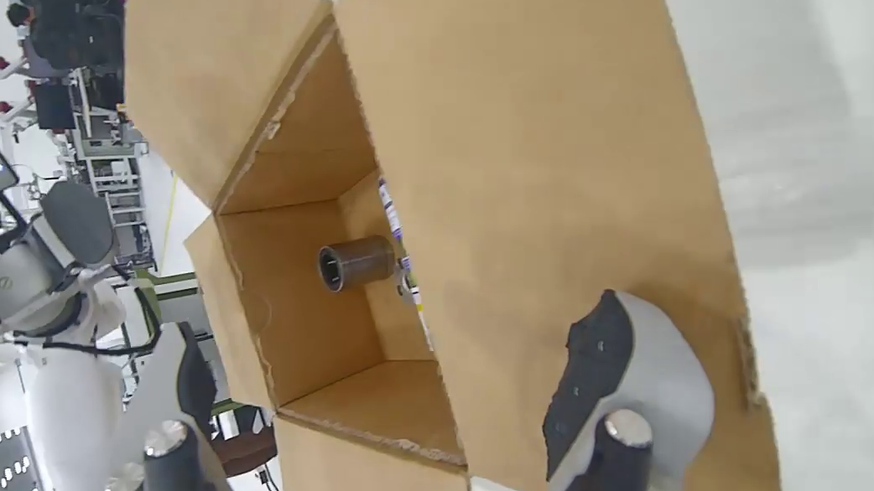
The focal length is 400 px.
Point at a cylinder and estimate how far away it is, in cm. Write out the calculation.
Position in the image: (366, 261)
Edges: (319, 272), (393, 252)
Size in pixels = sqrt((393 - 319)^2 + (272 - 252)^2) = 77 px
True size: about 8.2 cm
Distance = focal length * true size / size in pixels = 400 * 8.2 / 77 = 42.6 cm
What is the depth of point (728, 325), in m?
0.10
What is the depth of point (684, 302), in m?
0.11
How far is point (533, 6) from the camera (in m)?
0.11
